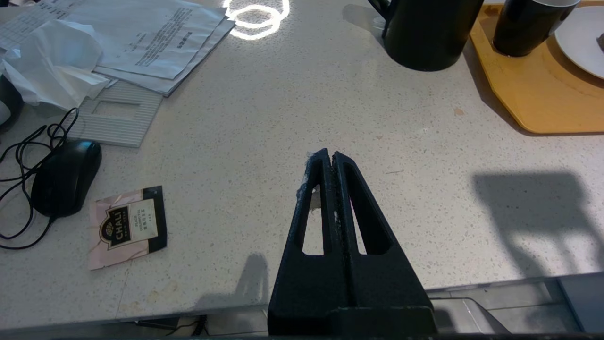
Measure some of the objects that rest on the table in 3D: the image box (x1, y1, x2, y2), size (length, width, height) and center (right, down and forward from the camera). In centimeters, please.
black computer mouse: [31, 140, 101, 218], [10.2, 6.4, 2.7], [-31.0, 1.1, 40.1] cm

